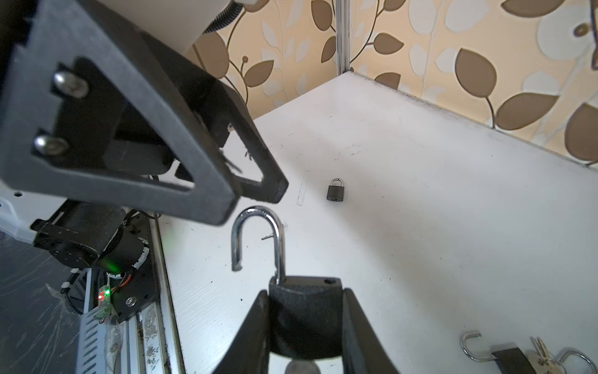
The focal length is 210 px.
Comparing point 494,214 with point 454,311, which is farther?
point 494,214

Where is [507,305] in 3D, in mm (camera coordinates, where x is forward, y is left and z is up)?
(271, -260, -151)

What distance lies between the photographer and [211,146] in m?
0.076

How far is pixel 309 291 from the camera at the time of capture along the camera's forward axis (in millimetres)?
87

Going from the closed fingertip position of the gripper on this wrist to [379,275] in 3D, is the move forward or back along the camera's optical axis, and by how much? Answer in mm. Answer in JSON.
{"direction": "forward", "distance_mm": 222}

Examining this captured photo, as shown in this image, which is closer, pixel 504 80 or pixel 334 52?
pixel 504 80

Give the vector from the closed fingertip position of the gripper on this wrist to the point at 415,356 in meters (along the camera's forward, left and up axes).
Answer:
(0.159, -0.133, -0.148)

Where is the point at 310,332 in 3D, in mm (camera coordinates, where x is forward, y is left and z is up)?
(86, -2, -58)

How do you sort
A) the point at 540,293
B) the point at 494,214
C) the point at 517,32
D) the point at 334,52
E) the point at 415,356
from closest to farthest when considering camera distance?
the point at 415,356 → the point at 540,293 → the point at 494,214 → the point at 517,32 → the point at 334,52

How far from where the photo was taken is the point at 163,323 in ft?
1.050

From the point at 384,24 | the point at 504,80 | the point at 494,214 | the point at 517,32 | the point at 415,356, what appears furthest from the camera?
the point at 384,24

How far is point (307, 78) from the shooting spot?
0.765 meters

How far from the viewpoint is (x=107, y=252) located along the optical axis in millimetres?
327

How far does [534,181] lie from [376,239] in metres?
0.310

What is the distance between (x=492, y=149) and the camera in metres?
0.438

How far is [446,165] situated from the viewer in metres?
0.429

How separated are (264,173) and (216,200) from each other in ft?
0.179

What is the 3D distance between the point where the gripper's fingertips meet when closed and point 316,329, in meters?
0.012

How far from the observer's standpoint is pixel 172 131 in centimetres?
7.1

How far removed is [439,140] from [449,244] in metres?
0.246

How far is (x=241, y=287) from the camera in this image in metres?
0.335

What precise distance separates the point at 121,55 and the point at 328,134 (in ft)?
1.646

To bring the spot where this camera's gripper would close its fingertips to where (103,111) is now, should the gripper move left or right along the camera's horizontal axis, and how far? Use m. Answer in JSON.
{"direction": "left", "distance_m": 0.075}

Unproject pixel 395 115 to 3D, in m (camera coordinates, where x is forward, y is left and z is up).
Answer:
(0.557, -0.236, 0.166)

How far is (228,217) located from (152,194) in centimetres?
2.8

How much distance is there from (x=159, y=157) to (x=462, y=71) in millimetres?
635

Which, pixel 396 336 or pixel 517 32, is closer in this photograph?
pixel 396 336
